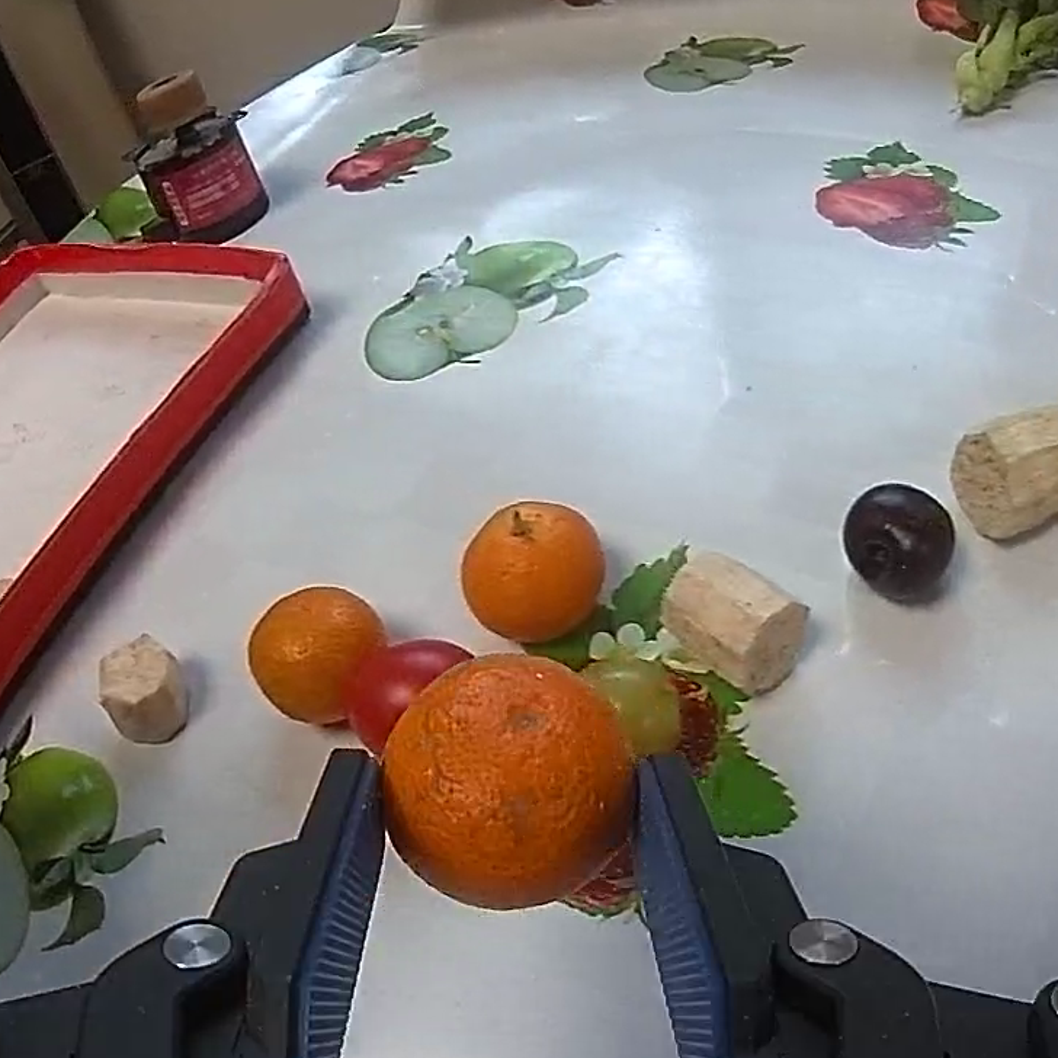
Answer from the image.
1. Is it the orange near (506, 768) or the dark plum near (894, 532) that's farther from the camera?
The dark plum is the more distant one.
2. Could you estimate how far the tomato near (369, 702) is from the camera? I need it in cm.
Estimated at 19.6 cm.
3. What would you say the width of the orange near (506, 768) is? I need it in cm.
About 3.2 cm across.
